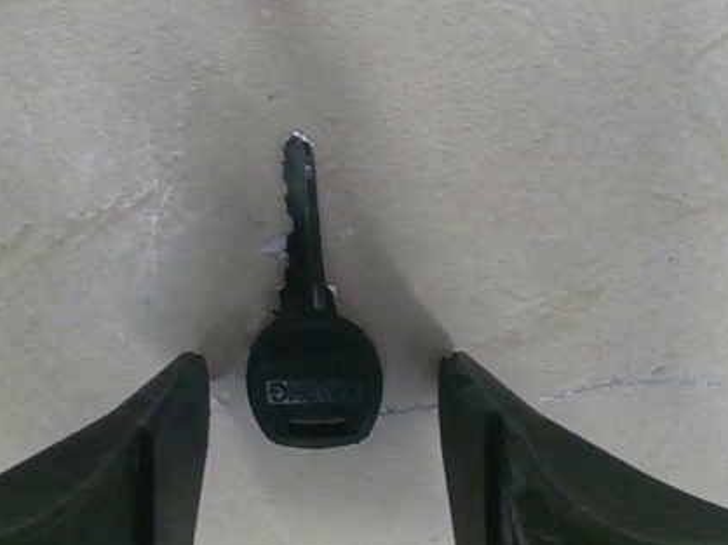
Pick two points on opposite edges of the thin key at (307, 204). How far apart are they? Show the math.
Actual size: about 3.2 cm
Edges: (307, 138), (307, 310)
Size in pixels = 310 - 138 = 172 px
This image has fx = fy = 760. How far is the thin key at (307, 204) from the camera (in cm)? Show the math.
Depth = focal length * actual size / size in pixels = 760 * 3.2 / 172 = 14.1 cm
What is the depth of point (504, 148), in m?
0.132
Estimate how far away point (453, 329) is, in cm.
14.8
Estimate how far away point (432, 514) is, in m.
0.169
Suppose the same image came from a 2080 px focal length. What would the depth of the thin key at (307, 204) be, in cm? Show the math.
Depth = focal length * actual size / size in pixels = 2080 * 3.2 / 172 = 38.7 cm
